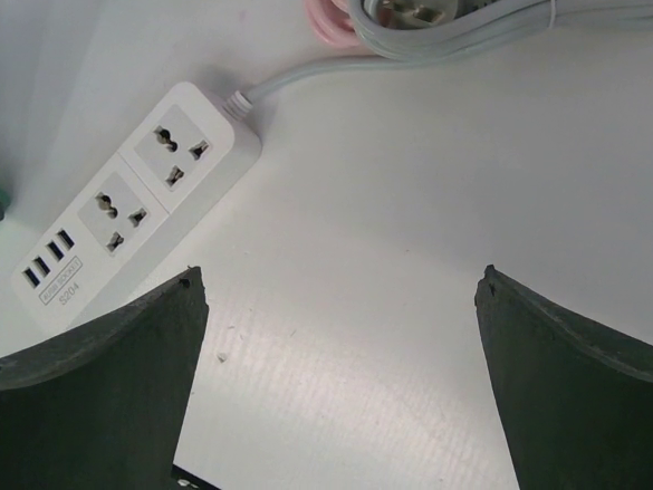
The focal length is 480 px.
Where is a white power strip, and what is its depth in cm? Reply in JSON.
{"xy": [190, 152], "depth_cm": 24.6}
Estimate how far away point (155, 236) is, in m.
0.253
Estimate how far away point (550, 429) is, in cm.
9.6
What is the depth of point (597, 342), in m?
0.090
